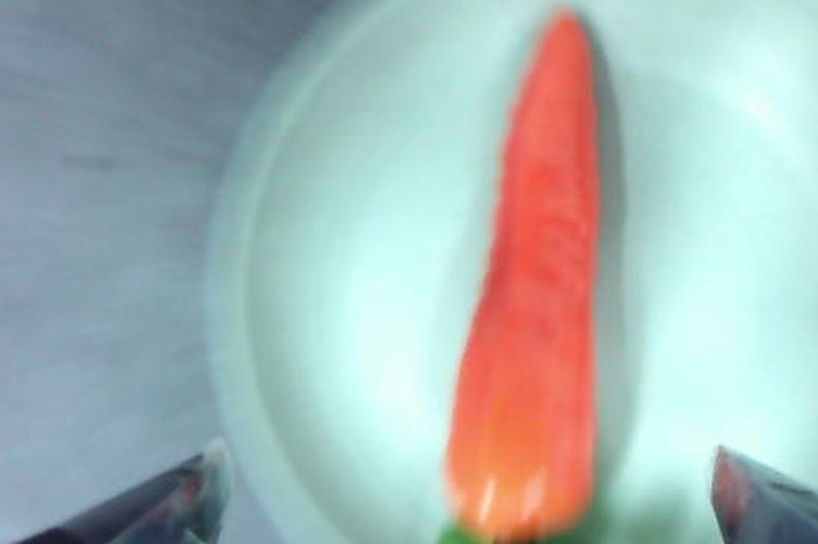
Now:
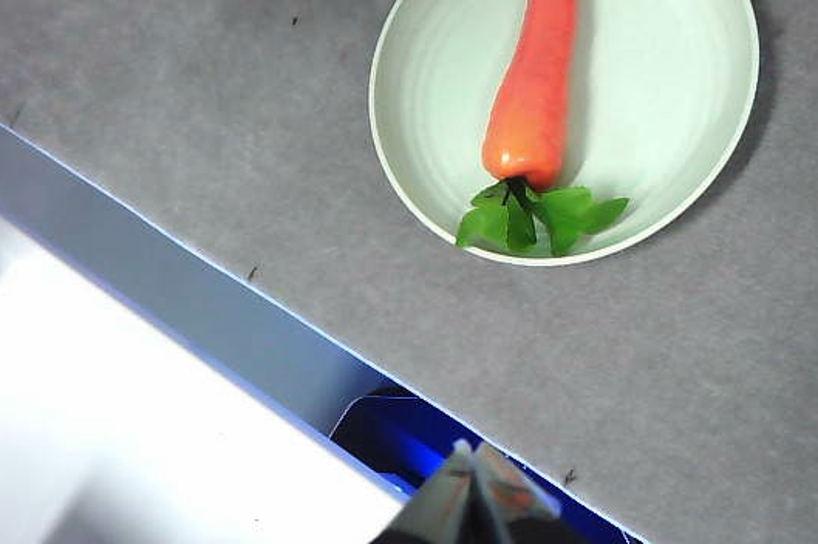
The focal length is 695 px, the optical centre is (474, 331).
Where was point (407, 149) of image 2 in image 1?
[314, 411]
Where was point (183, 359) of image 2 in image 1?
out of view
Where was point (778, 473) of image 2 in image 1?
out of view
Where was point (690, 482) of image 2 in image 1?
out of view
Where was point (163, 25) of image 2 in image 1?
out of view
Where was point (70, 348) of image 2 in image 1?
out of view
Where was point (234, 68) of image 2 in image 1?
[15, 249]
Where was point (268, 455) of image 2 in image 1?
out of view
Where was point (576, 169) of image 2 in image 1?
[612, 451]
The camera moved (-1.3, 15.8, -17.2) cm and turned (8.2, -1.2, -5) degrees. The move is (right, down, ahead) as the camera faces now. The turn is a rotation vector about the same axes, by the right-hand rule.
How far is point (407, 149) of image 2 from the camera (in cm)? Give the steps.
Match in image 1: (314, 411)
Lens distortion: small
Corrected for the turn = (314, 411) rotated by (-8.2, 1.2, 5) degrees = (314, 499)
Shift in y = 499 − 149 = 350 px
Pixels from centre = 499 − 331 = 168 px
Depth = (focal length × move down − pixels from centre × move ahead) ÷ shift = (695 × 15.8 − 168 × (-17.2)) ÷ 350 = (10981 − (-2889.6)) ÷ 350 = 13870.6 ÷ 350 = 39.6 cm
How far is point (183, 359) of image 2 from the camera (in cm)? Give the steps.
Match in image 1: out of view, so can't triangulate
Estimated depth ≈ 41.8 cm
